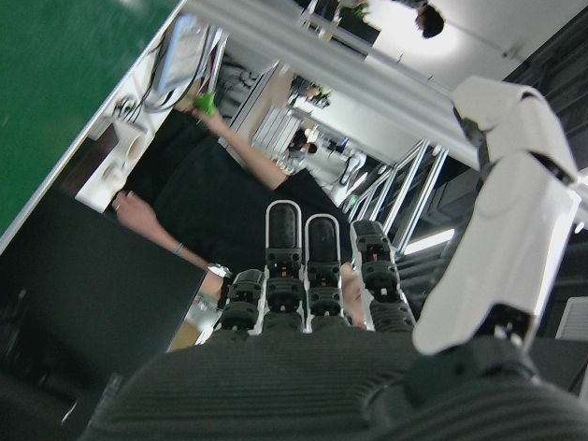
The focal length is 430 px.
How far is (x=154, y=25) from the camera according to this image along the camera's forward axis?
1.333 ft

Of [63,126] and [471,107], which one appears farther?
[63,126]

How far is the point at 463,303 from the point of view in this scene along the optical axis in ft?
0.286

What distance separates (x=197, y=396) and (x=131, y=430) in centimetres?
1.3

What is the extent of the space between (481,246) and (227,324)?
116 millimetres

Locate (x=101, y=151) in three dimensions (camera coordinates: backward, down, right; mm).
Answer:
(-816, -129, -362)

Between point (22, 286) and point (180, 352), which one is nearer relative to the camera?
point (180, 352)

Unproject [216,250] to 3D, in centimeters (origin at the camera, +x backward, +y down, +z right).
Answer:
(-135.0, 9.5, -24.1)

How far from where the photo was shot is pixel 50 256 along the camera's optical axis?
664mm

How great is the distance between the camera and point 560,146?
0.108 metres

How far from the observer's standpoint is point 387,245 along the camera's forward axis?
21.6 centimetres

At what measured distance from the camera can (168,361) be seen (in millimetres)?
92

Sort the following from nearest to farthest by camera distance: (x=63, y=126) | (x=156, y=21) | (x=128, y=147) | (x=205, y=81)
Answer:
(x=63, y=126)
(x=156, y=21)
(x=128, y=147)
(x=205, y=81)

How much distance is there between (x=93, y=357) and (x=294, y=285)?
0.574 m

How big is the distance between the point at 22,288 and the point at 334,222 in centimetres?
61.9

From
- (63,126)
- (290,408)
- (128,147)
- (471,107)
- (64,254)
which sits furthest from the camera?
(128,147)

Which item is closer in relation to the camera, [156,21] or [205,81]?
[156,21]

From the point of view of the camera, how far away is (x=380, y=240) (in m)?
0.217

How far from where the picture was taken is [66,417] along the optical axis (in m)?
0.605

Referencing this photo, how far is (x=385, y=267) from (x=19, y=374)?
64.3 centimetres

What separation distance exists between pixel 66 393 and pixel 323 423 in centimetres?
72.5

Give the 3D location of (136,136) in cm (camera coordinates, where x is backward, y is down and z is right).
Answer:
(-97.8, -18.9, -35.6)

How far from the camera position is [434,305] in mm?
93
